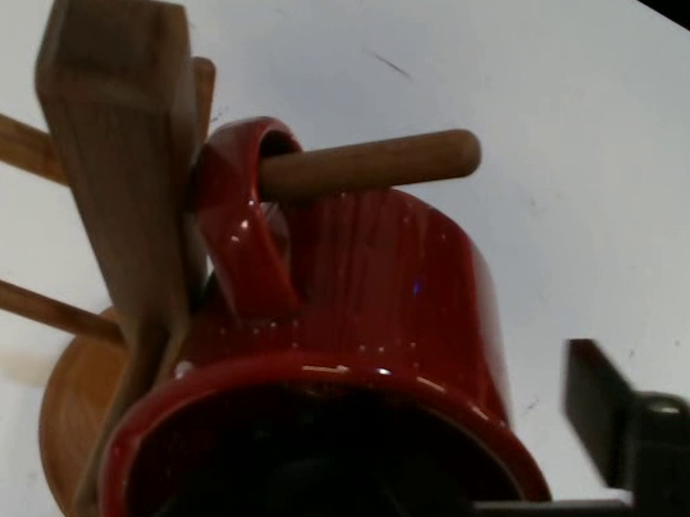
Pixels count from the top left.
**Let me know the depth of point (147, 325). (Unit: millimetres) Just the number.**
202

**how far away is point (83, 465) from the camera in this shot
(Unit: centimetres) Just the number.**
38.6

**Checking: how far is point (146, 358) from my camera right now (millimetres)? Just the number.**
204

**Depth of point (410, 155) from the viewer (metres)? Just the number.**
0.143

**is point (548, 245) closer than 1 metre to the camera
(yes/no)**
Yes

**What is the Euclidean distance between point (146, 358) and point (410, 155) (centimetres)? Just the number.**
10.0

